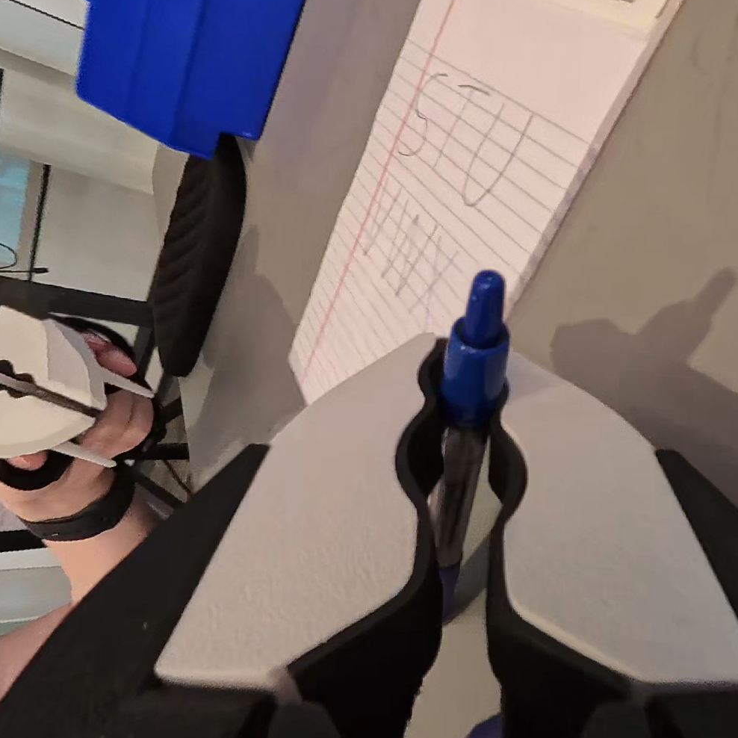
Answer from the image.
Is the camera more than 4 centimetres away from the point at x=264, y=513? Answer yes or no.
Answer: Yes
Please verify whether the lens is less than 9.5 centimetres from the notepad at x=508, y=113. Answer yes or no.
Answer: No
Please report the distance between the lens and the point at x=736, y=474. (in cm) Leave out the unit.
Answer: 11.0
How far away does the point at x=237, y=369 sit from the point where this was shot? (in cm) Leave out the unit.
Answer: 40.1
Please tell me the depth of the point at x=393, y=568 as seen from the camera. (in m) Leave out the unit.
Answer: 0.073
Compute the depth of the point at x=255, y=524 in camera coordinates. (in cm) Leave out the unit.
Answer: 8.2
